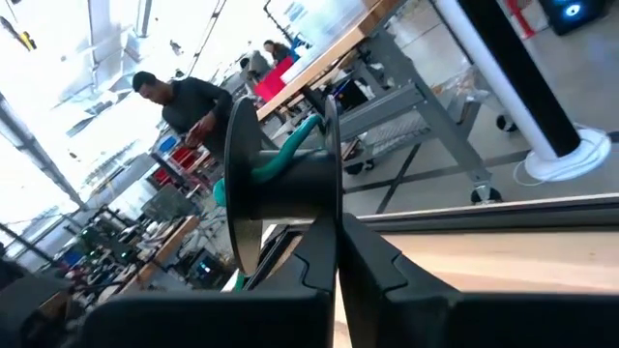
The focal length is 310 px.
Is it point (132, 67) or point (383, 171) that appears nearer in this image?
point (383, 171)

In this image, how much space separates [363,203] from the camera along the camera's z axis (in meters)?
2.274

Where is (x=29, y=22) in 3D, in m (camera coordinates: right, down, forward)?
(-2.524, -1.344, 2.800)

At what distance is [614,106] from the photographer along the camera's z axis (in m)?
1.361

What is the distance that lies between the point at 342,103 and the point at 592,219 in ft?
10.311

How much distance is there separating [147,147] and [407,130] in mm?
4527

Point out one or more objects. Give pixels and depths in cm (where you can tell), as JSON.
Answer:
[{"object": "table", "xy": [324, 56], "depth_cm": 122.6}, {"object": "cord", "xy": [291, 148]}, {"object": "small dark spool", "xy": [285, 179], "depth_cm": 11.3}]

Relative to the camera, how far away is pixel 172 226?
214.5 cm

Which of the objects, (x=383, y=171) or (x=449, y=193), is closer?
(x=449, y=193)

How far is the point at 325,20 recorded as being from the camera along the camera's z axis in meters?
1.301

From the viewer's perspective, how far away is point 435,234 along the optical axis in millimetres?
394

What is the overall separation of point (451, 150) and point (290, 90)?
0.753 meters

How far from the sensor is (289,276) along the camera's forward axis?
0.202 ft

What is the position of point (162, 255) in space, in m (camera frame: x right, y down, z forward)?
(-0.885, 0.512, 1.878)

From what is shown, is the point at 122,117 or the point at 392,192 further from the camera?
the point at 122,117

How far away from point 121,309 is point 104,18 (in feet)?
14.755

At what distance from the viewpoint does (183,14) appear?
14.411 ft

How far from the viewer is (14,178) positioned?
3.827 m
